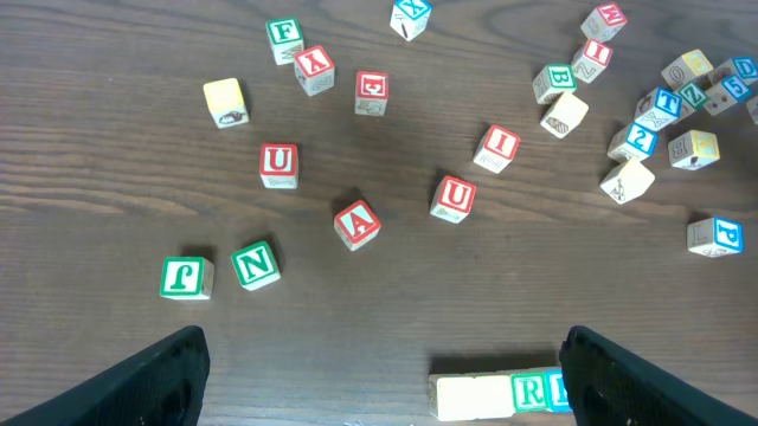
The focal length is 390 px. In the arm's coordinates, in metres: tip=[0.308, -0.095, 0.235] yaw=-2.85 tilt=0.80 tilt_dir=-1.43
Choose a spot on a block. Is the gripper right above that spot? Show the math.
Block: pixel (187, 271)
Where the gripper would land: (333, 347)
Gap right in the image ~ -0.117 m
Gap up in the image ~ 0.055 m
Image right, in the arm's axes = (cos(yaw), sin(yaw)) = (cos(-2.85), sin(-2.85)) = (-0.958, -0.287)
Image up, in the arm's axes = (-sin(yaw), cos(yaw)) = (0.287, -0.958)
Move = gap right * image right + gap up * image up = -0.117 * (-0.958, -0.287) + 0.055 * (0.287, -0.958) = (0.128, -0.019) m
New position = tip + move = (0.308, -0.095) + (0.128, -0.019) = (0.436, -0.114) m
Distance to move = sqrt(0.128**2 + (-0.019)**2) = 0.129 m
Lined up (within 0.02 m)? 0.129 >= 0.02, so no
